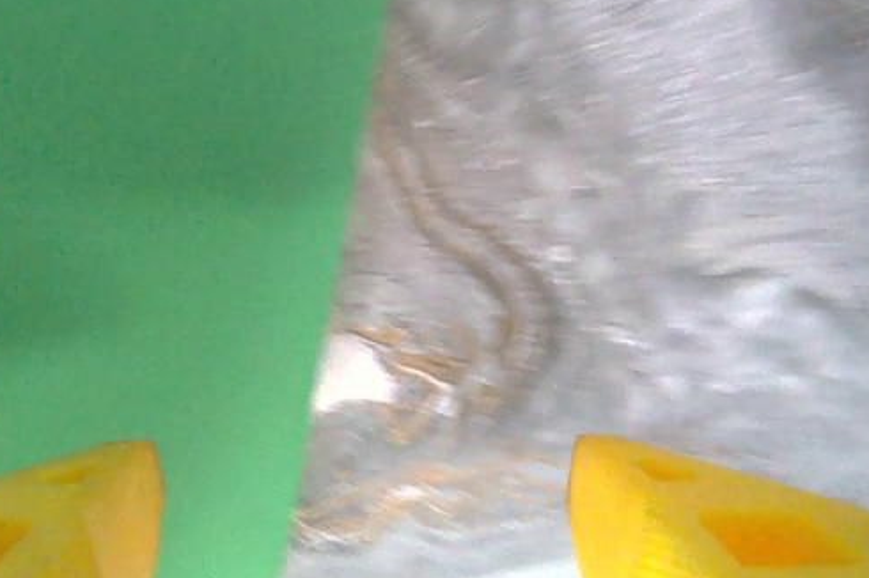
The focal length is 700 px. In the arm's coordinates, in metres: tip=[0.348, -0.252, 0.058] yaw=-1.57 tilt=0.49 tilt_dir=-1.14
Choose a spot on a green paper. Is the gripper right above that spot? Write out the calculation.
Green paper: at (82, 18)
Going straight down, the gripper lands at: (259, 349)
Error right in the picture ≈ -0.026 m
Error up in the picture ≈ 0.061 m
Picture right, in the arm's axes = (cos(yaw), sin(yaw)) = (cos(-1.57), sin(-1.57)) = (0.001, -1.000)
Picture up, in the arm's axes = (-sin(yaw), cos(yaw)) = (1.000, 0.001)
Move = error right × picture right + error up × picture up = -0.026 × (0.001, -1.000) + 0.061 × (1.000, 0.001) = (0.061, 0.026) m
New position = tip + move = (0.348, -0.252) + (0.061, 0.026) = (0.409, -0.226) m
Length of the move = √(0.061² + 0.026²) = 0.066 m
Lined up (within 0.02 m)? 0.066 ≥ 0.02, so no
